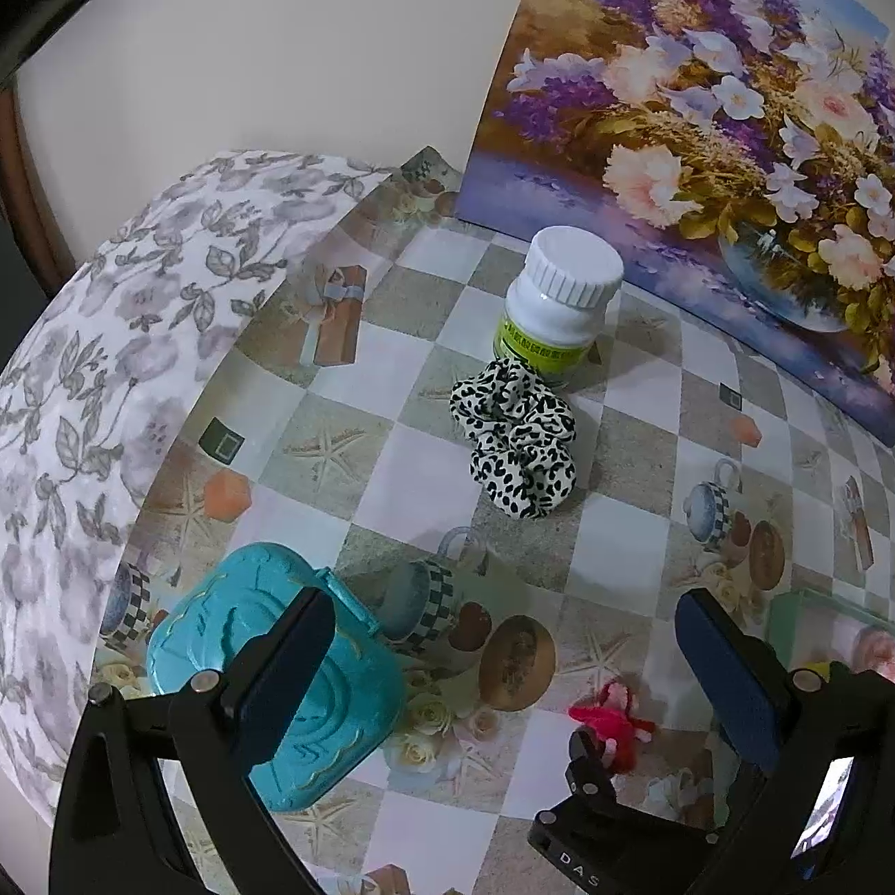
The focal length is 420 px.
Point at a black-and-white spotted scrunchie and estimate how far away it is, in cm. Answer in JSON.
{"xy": [517, 424], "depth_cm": 23.6}
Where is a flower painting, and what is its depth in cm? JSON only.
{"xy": [777, 169], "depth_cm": 22.1}
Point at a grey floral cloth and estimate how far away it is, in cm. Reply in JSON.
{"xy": [203, 259], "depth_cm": 26.7}
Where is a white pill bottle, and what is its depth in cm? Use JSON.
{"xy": [555, 306], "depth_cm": 20.3}
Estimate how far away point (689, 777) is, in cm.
19.3
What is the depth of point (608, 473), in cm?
26.4
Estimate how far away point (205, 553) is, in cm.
18.6
